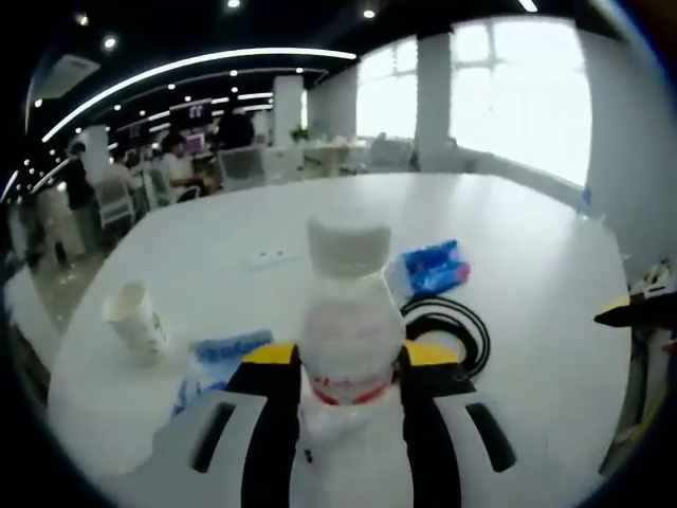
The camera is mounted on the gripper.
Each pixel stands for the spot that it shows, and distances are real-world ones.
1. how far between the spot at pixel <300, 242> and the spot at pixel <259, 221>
roughly 164 millimetres
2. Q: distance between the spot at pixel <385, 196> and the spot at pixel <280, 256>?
roughly 455 millimetres
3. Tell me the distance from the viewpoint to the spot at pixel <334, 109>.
roughly 4585 millimetres
